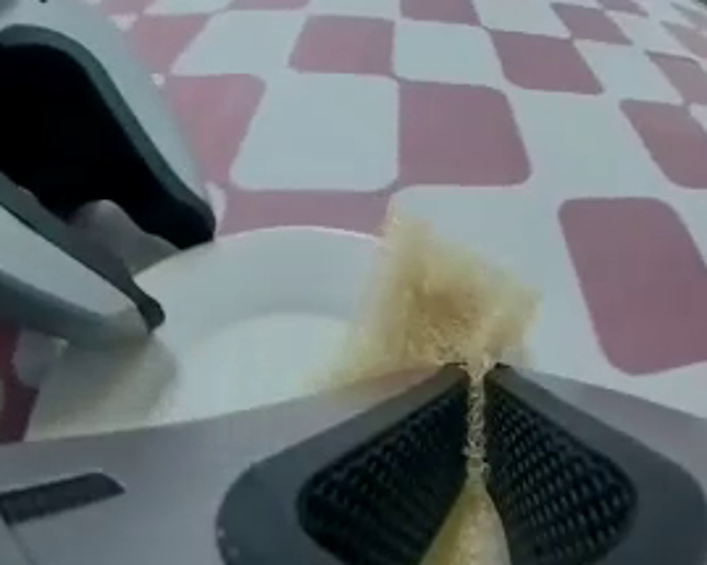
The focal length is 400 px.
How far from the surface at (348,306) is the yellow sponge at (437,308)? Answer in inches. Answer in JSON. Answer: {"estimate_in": 1.1}
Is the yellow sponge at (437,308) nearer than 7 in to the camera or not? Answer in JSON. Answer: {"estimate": true}
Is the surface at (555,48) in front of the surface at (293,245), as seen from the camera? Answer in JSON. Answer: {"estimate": false}
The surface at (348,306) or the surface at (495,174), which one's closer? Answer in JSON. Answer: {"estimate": "surface at (348,306)"}
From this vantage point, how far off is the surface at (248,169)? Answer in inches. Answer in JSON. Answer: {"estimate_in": 6.9}
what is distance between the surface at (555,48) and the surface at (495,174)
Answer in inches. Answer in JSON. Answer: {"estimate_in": 6.2}
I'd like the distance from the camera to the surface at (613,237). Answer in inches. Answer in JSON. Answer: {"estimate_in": 5.7}
